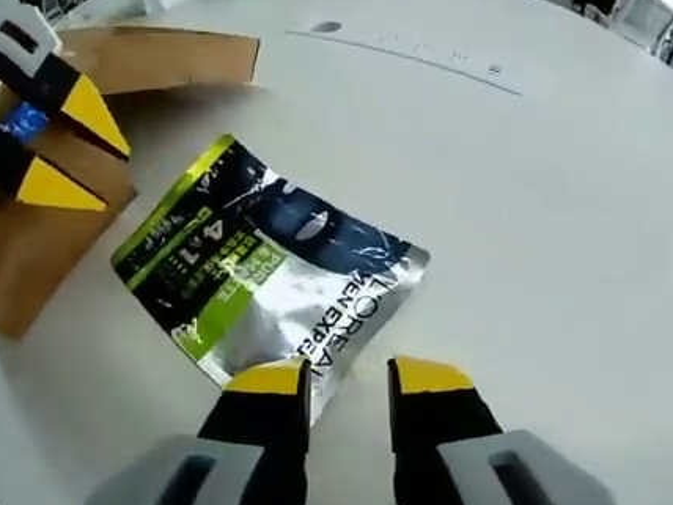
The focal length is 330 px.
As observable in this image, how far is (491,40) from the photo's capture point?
336 millimetres

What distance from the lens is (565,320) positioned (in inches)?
6.05

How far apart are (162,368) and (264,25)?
0.425m

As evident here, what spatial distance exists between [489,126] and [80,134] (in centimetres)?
28.4

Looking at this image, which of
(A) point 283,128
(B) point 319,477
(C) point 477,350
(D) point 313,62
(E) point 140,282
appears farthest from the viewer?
(D) point 313,62

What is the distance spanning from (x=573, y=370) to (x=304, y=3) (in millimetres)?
559

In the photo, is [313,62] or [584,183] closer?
[584,183]

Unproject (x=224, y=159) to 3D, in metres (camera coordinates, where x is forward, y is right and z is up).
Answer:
(0.205, -0.075, 0.060)

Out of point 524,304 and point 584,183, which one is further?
point 584,183

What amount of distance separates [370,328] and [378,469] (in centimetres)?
7.1

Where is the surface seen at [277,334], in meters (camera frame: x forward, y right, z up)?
(0.161, -0.029, -0.041)

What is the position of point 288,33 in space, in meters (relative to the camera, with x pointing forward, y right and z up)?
(0.344, -0.063, 0.270)

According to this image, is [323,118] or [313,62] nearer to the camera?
[323,118]

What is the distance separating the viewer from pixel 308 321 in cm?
16.4

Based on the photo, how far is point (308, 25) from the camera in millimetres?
353

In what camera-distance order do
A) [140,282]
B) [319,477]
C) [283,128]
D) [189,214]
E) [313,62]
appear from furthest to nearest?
[313,62] → [283,128] → [189,214] → [140,282] → [319,477]

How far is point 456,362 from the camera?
0.149 m

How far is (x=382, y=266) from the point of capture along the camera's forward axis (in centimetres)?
17.7

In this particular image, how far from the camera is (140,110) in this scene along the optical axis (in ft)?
0.893

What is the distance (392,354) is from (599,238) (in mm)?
168

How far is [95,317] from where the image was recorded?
0.164 metres

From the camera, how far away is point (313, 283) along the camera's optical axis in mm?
174

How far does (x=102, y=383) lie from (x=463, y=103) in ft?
1.113
